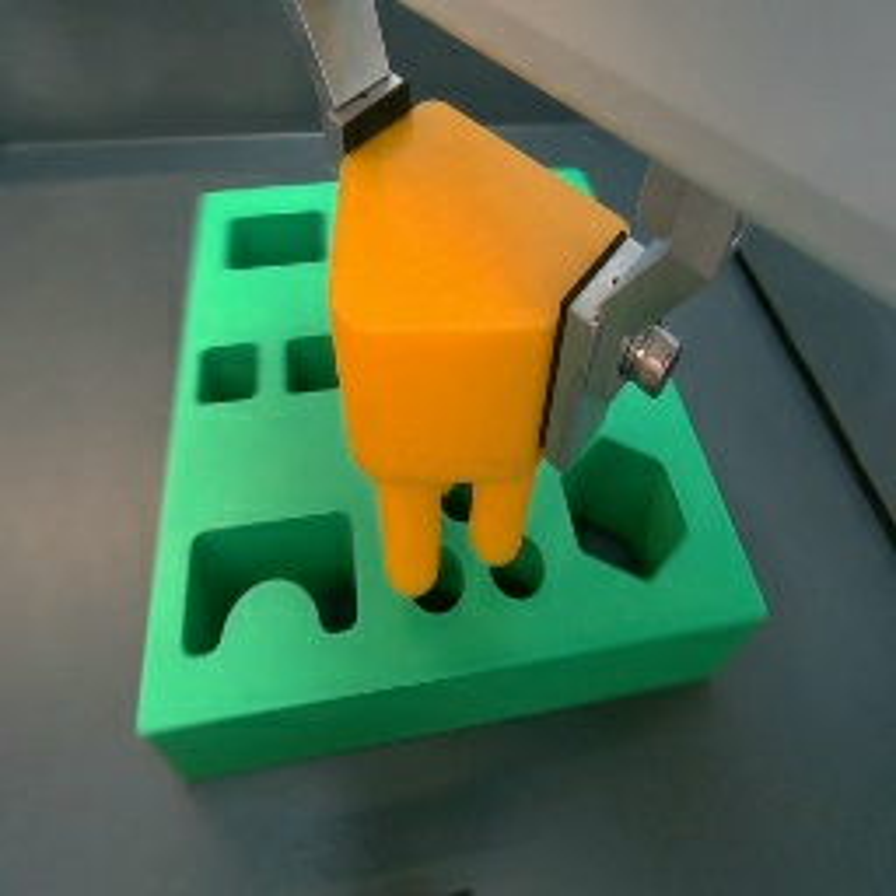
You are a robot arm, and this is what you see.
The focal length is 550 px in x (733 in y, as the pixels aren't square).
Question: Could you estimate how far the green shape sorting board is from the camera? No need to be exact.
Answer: 8 inches, roughly.

